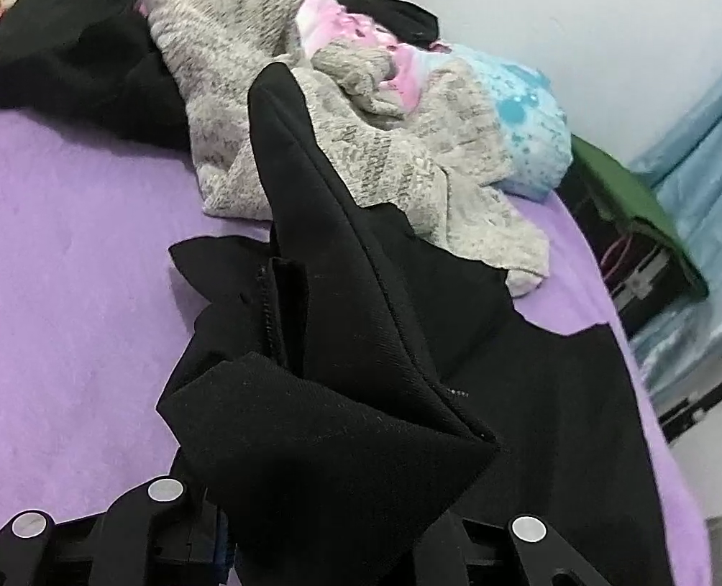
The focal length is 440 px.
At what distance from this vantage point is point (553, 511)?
34.4 centimetres

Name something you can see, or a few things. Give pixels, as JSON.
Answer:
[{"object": "black garment", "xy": [328, 413]}, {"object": "sweater", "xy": [357, 111]}]

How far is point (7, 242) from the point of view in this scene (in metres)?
0.275

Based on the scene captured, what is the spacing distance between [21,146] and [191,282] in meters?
0.272

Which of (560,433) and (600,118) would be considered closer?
(560,433)

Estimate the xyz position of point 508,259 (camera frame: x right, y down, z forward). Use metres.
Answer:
(0.199, -0.044, 0.571)

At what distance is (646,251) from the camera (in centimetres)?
81.7

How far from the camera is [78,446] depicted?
0.219 meters

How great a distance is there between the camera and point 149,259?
0.344 metres

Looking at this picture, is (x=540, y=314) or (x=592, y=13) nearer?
(x=540, y=314)

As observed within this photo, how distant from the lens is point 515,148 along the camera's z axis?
75.3 cm

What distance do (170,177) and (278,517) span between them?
0.430m

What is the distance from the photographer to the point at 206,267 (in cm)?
32.1

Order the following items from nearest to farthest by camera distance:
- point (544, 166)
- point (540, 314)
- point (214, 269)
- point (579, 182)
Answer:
point (214, 269)
point (540, 314)
point (544, 166)
point (579, 182)

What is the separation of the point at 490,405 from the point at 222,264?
276 millimetres

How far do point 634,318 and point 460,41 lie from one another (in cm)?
79.3

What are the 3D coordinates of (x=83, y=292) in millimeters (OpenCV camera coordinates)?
(-208, -2, 289)

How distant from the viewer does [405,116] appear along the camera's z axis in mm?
617
